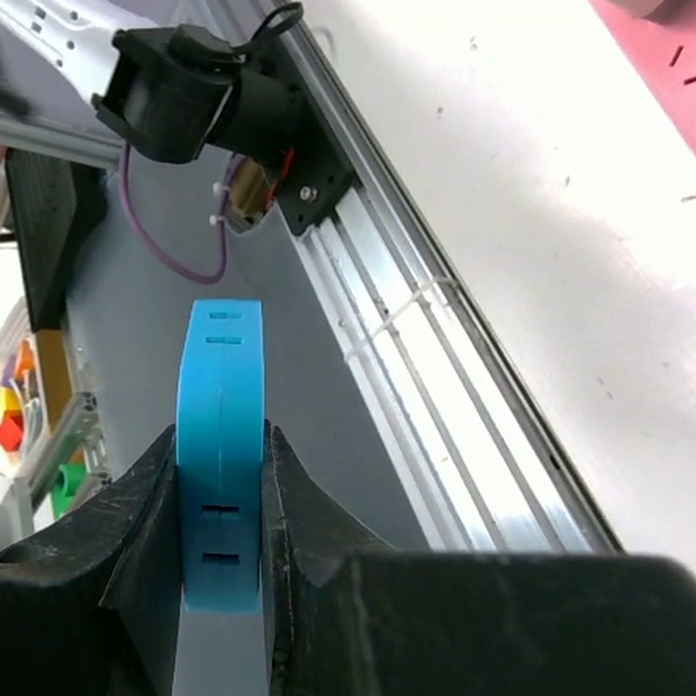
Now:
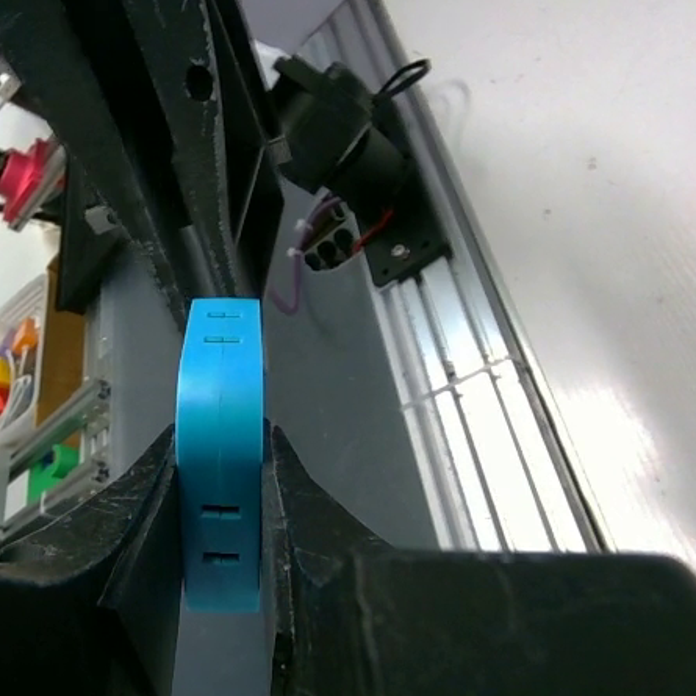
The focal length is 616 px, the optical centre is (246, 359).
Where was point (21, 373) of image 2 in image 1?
[28, 397]
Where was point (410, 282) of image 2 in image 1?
[327, 223]
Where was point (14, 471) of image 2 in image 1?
[36, 499]
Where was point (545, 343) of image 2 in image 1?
[465, 256]
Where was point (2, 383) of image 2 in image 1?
[14, 412]
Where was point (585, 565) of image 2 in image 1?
on the gripper
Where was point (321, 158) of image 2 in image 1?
[191, 121]
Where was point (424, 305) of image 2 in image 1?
[345, 244]
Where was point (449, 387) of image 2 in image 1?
[385, 325]
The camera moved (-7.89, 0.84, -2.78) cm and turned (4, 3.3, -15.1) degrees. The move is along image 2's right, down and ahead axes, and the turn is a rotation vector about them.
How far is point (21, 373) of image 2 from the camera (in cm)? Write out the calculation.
Match in image 1: (28, 397)
Lens distortion: small
With the camera's turn undone = (28, 397) rotated by (-4, -3.3, 15.1) degrees = (-21, 377)
Parallax in x = -21 - 21 = -42 px
Pixels from centre = -21 - 246 = -267 px
Depth = (focal length · move right - pixels from centre · move ahead) / parallax = (616 · (-7.89) - (-267) · (-2.78)) / (-42) = (-4860.24 - 742.26) / (-42) = -5602.5 / (-42) = 133.4 cm
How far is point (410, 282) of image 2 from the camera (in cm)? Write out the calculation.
Match in image 1: (327, 223)
Lens distortion: small
With the camera's turn undone = (327, 223) rotated by (-4, -3.3, 15.1) degrees = (317, 288)
Parallax in x = 317 - 410 = -93 px
Pixels from centre = 317 - 246 = 71 px
Depth = (focal length · move right - pixels from centre · move ahead) / parallax = (616 · (-7.89) - 71 · (-2.78)) / (-93) = (-4860.24 - (-197.38)) / (-93) = -4662.86 / (-93) = 50.1 cm
